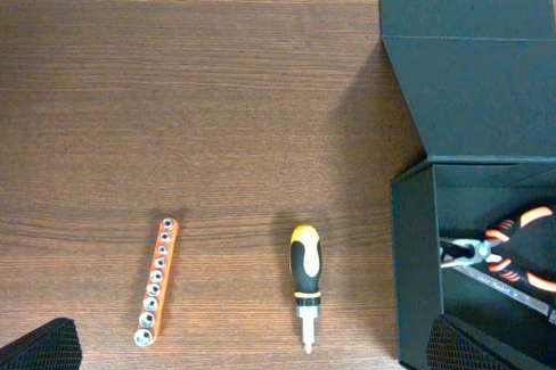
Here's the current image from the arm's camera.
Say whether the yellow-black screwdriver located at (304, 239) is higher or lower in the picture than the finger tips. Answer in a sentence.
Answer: The yellow-black screwdriver located at (304, 239) is higher in the picture.
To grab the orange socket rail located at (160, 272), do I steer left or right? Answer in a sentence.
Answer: With respect to the fingers, the orange socket rail located at (160, 272) is located on the left.
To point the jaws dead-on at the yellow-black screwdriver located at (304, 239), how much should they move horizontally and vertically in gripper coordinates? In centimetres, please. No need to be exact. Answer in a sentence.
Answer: To line the gripper up with the yellow-black screwdriver located at (304, 239) in its own frame, it should move 5 cm right and 11 cm down.
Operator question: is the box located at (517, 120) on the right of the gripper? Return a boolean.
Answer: true
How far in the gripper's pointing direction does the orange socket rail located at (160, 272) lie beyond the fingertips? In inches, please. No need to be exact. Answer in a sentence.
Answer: The orange socket rail located at (160, 272) lies ahead of the gripper tips, along the gripper axis, by 8 in.
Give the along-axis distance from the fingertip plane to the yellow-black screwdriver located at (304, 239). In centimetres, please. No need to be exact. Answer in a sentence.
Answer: Depth-wise, along the approach, the yellow-black screwdriver located at (304, 239) lies in front of the fingers by 23 cm.
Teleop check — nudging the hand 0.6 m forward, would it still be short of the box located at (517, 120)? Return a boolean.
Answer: false
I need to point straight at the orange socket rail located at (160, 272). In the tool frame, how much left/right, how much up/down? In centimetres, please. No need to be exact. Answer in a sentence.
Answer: The sideways and vertical offset from the gripper's axis to the orange socket rail located at (160, 272) is 9 cm left and 14 cm down.
